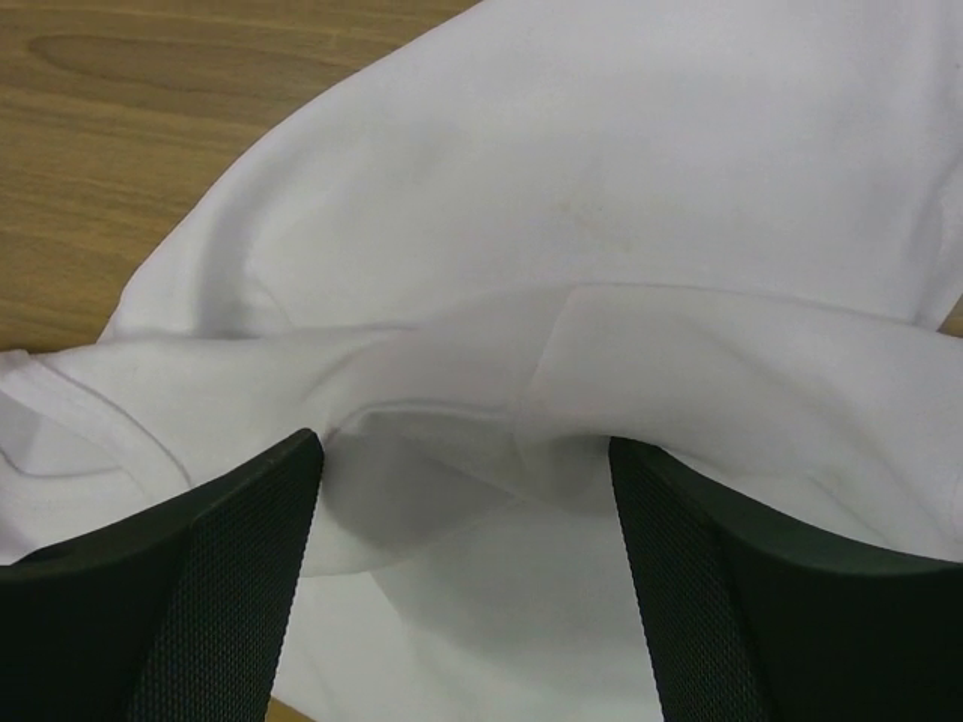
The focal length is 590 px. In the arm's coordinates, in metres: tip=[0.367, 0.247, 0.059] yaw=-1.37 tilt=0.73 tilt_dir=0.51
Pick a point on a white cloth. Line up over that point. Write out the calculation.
White cloth: pixel (580, 221)
Spot straight below the gripper: (467, 436)
Gap right in the image ~ 0.024 m
Gap up in the image ~ 0.054 m
Image right, in the arm's axes = (cos(yaw), sin(yaw)) = (cos(-1.37), sin(-1.37)) = (0.199, -0.980)
Image up, in the arm's axes = (-sin(yaw), cos(yaw)) = (0.980, 0.199)
Move = gap right * image right + gap up * image up = 0.024 * (0.199, -0.980) + 0.054 * (0.980, 0.199) = (0.058, -0.013) m
New position = tip + move = (0.367, 0.247) + (0.058, -0.013) = (0.425, 0.234) m
Distance to move = sqrt(0.058**2 + (-0.013)**2) = 0.059 m
Lined up to begin with (within 0.02 m)? 0.059 >= 0.02, so no
